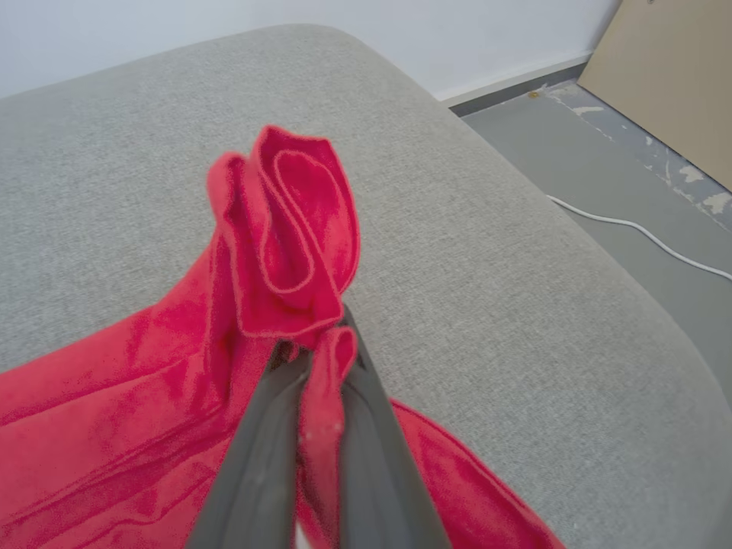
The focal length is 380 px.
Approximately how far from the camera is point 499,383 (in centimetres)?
17.8

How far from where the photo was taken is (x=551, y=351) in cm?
19.3

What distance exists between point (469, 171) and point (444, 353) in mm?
139

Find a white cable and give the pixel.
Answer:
(682, 258)

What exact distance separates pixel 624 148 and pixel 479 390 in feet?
2.993

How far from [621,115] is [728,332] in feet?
1.820

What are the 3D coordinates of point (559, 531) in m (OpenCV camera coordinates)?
(0.081, 0.108, 0.152)

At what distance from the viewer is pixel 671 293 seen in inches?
25.81

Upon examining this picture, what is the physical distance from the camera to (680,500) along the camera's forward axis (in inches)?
6.76

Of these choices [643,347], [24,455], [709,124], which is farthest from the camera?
[709,124]

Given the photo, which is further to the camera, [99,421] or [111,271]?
[111,271]

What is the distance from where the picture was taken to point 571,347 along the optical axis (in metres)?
0.197

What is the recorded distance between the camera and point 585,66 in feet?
3.061

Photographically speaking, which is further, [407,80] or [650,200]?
[650,200]

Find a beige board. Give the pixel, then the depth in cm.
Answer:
(720, 98), 73.8 cm

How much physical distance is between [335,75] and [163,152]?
0.523 ft

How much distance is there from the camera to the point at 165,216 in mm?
201

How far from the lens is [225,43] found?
1.115 feet

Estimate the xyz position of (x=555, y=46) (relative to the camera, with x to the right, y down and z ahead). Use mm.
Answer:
(387, -468, 821)
